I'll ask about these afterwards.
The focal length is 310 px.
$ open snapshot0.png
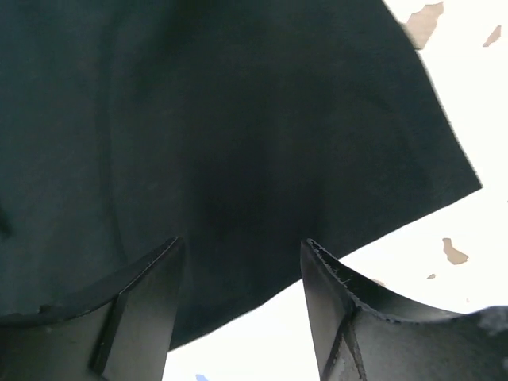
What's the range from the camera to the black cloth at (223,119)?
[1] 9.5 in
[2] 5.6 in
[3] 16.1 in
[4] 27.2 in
[2] 5.6 in
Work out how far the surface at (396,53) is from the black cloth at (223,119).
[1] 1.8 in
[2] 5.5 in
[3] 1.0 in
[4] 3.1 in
[4] 3.1 in
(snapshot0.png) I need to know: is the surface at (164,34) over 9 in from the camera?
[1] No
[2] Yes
[1] No
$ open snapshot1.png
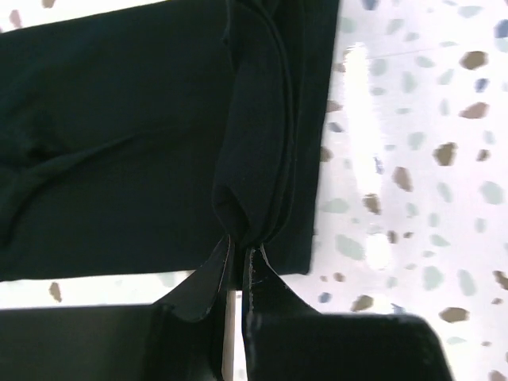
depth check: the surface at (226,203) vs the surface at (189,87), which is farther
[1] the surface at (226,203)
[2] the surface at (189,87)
[2] the surface at (189,87)
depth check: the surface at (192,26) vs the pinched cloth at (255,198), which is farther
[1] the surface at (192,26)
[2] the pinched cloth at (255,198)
[1] the surface at (192,26)
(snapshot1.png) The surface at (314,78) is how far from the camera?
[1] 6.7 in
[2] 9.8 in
[2] 9.8 in
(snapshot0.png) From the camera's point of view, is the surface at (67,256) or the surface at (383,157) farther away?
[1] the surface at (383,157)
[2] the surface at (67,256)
[2] the surface at (67,256)
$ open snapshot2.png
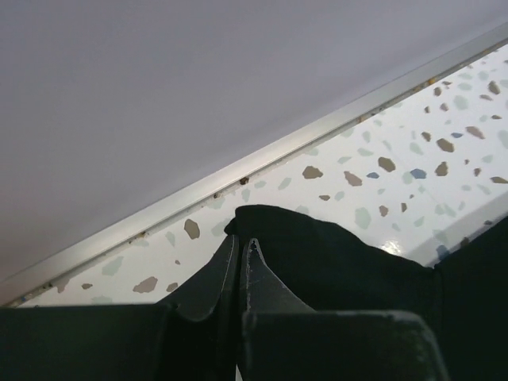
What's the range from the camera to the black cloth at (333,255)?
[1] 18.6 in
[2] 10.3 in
[2] 10.3 in
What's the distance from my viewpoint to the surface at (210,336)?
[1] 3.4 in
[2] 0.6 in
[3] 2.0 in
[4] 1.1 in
[3] 2.0 in
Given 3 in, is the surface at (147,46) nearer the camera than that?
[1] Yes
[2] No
[2] No
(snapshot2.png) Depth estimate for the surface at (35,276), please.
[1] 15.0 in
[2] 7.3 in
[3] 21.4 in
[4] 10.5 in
[4] 10.5 in
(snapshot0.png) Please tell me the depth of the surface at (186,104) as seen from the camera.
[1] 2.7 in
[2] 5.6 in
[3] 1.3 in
[2] 5.6 in
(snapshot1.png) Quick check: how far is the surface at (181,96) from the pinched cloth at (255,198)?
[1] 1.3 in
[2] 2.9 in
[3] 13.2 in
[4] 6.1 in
[4] 6.1 in
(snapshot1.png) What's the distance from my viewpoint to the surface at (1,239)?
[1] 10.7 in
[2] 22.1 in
[1] 10.7 in
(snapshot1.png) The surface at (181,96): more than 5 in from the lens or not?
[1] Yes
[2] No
[1] Yes
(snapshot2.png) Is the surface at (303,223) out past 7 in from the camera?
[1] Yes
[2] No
[1] Yes
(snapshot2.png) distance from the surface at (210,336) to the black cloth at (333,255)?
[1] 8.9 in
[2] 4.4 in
[1] 8.9 in
